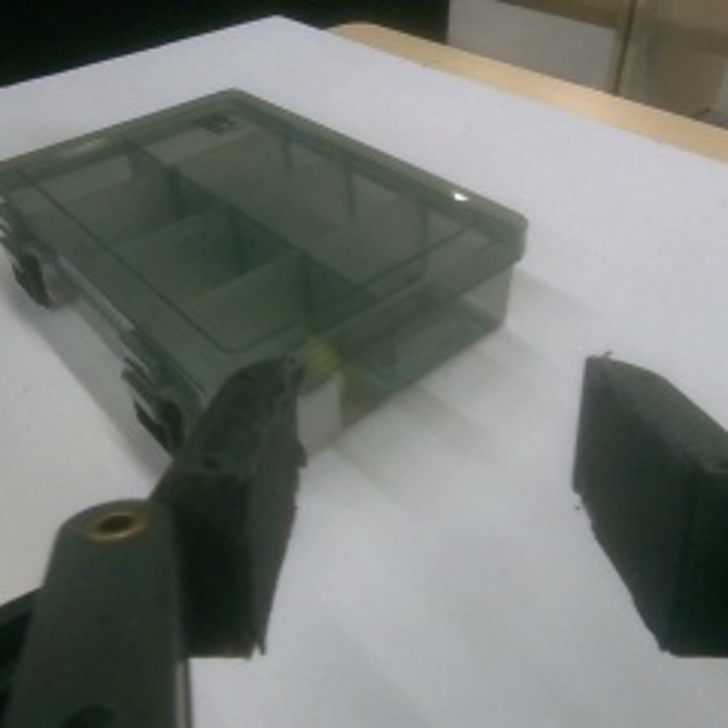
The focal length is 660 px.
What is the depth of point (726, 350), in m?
0.255
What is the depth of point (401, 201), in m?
0.264
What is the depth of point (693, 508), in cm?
7.0
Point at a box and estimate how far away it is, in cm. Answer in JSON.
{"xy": [250, 241], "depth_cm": 26.4}
